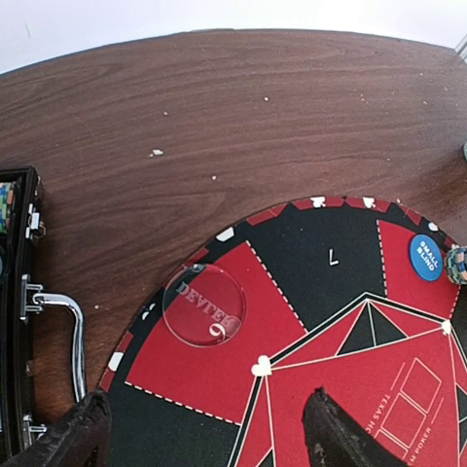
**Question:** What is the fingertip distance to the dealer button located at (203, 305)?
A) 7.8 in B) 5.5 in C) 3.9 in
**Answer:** B

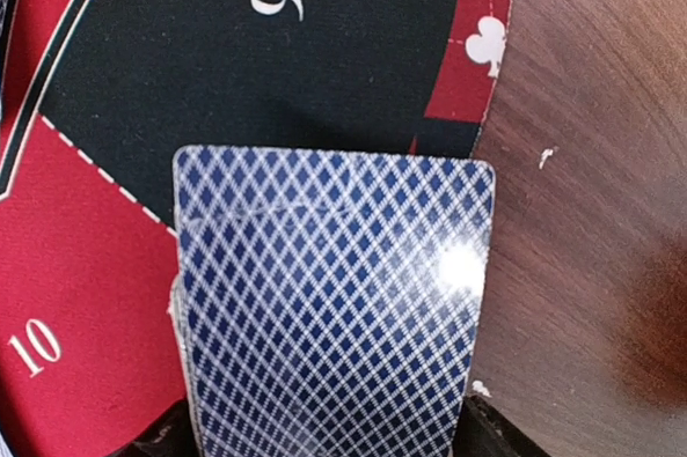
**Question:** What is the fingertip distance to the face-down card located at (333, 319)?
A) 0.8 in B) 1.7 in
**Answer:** B

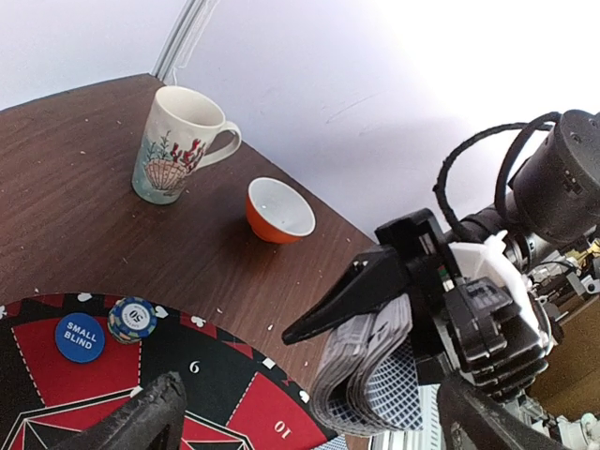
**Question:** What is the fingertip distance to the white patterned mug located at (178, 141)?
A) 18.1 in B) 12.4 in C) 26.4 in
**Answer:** B

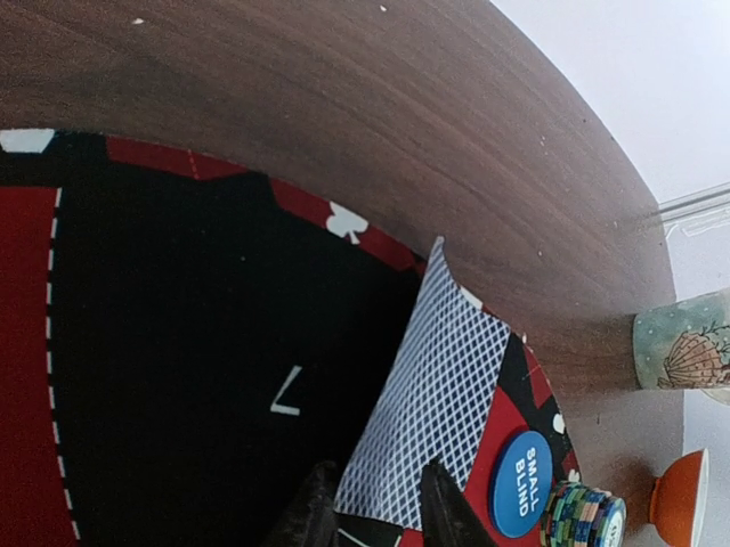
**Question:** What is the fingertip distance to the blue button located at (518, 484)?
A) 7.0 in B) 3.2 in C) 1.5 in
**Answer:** B

